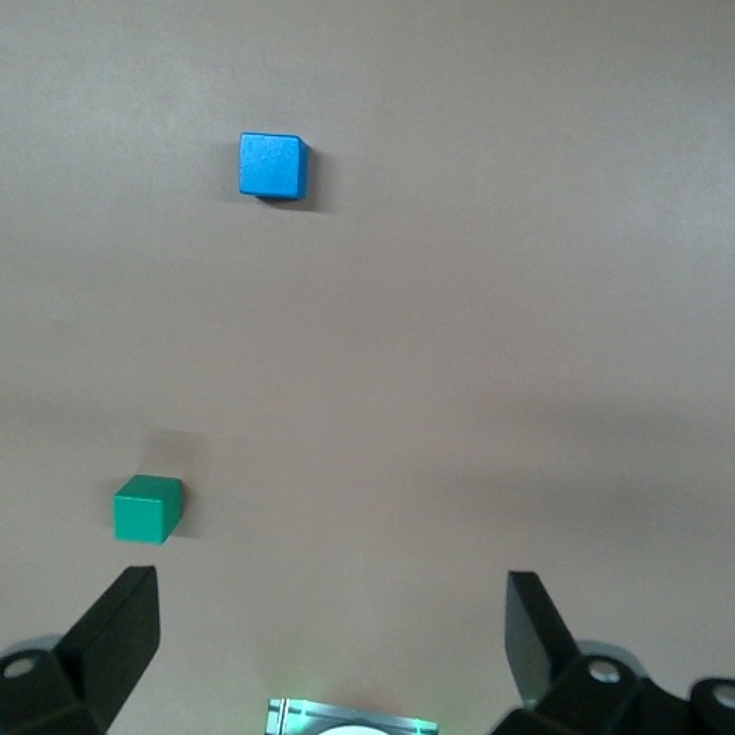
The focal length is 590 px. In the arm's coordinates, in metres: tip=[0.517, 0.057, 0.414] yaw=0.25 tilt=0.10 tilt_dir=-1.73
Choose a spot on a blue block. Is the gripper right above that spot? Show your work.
Blue block: pixel (273, 160)
Where the gripper would land: (378, 343)
Error right in the image ~ -0.085 m
Error up in the image ~ 0.163 m
Image right, in the arm's axes = (cos(yaw), sin(yaw)) = (cos(0.25), sin(0.25)) = (0.969, 0.247)
Image up, in the arm's axes = (-sin(yaw), cos(yaw)) = (-0.247, 0.969)
Move = error right * image right + error up * image up = -0.085 * (0.969, 0.247) + 0.163 * (-0.247, 0.969) = (-0.123, 0.137) m
Target = tip + move = (0.517, 0.057) + (-0.123, 0.137) = (0.394, 0.194) m
Distance to move = sqrt((-0.123)**2 + 0.137**2) = 0.184 m
Lined up (within 0.02 m)? 0.184 >= 0.02, so no
